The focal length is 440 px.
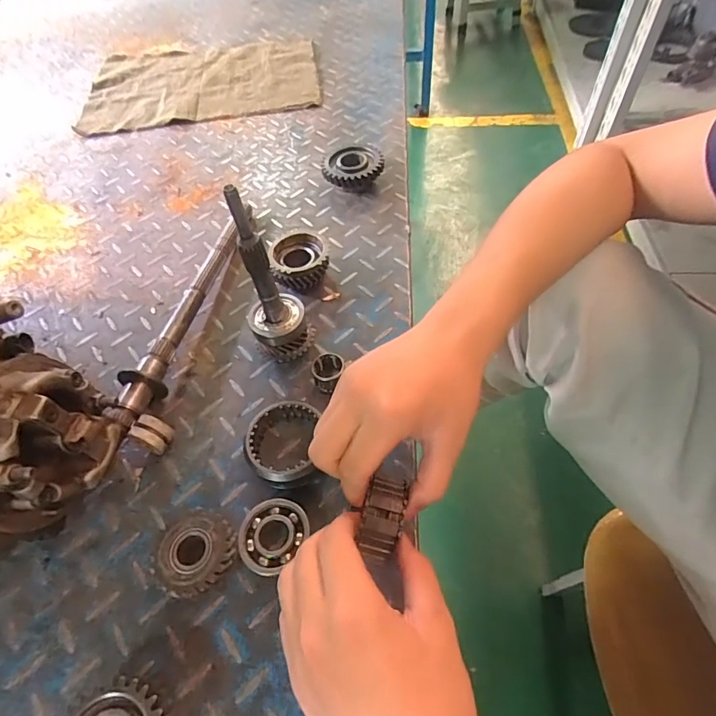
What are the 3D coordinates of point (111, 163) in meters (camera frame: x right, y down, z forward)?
(-0.363, -0.287, 0.655)

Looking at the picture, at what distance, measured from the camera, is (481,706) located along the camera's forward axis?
2.698 ft

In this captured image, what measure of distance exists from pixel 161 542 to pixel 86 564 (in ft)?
0.243

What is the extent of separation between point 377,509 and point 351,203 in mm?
414

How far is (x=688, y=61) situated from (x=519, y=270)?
196.3 centimetres

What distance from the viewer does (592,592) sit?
52.2 centimetres

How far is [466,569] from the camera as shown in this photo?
946mm

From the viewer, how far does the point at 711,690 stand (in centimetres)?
44.1

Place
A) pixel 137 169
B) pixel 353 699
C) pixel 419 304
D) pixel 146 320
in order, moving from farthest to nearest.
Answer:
pixel 419 304 > pixel 137 169 > pixel 146 320 > pixel 353 699

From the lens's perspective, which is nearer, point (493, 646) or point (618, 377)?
point (618, 377)

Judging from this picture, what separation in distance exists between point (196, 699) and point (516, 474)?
2.918 feet

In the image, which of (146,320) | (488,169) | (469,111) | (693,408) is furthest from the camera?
(469,111)

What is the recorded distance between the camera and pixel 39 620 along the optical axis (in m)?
0.313

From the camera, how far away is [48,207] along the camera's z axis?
606 millimetres

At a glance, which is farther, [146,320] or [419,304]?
[419,304]

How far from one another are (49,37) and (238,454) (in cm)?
105.3

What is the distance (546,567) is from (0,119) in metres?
1.301

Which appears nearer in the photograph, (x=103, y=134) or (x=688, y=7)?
(x=103, y=134)

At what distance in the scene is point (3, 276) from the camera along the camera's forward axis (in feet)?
1.745

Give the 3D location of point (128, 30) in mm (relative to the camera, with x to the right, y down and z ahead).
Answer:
(-473, -675, 915)

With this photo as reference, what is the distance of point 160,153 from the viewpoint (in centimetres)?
66.0

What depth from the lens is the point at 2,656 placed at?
302 millimetres

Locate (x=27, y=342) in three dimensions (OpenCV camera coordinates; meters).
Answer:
(-0.257, -0.012, 0.345)
